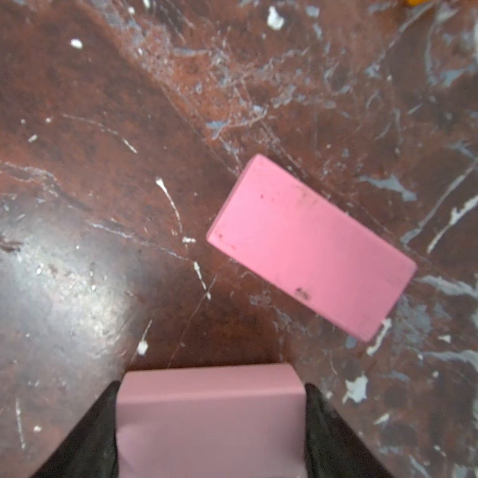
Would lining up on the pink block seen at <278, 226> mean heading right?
Yes.
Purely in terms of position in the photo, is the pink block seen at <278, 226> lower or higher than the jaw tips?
Higher.
